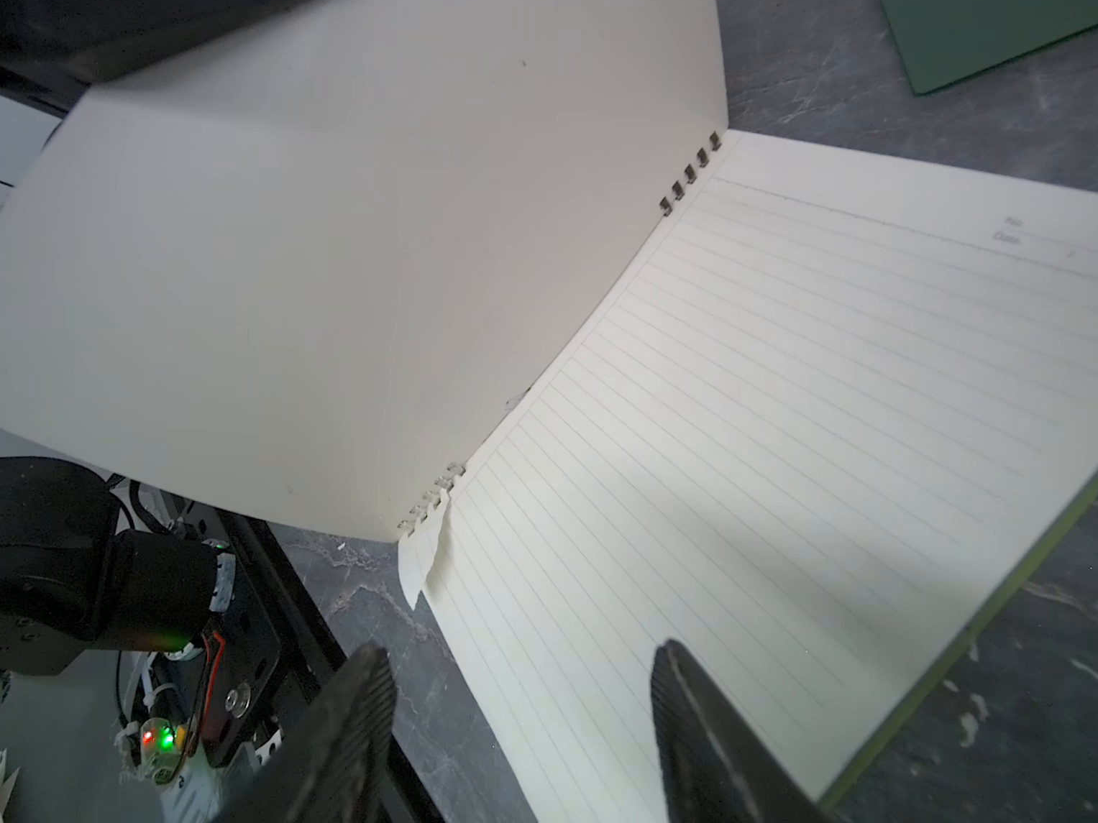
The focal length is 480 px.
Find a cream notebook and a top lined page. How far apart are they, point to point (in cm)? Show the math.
Cream notebook: at (316, 237), depth: about 15.1 cm
Top lined page: at (873, 353), depth: about 16.9 cm
Offset across the image: about 19.0 cm
Depth offset = 16.9 - 15.1 = 1.8 cm
Straight-line distance = sqrt(offset across the image^2 + depth offset^2) = sqrt(19.0^2 + 1.8^2) = 19.1 cm
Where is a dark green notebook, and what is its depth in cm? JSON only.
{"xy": [973, 12], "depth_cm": 19.7}
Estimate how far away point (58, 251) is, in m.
0.124
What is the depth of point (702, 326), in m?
0.210
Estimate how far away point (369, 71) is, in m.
0.138
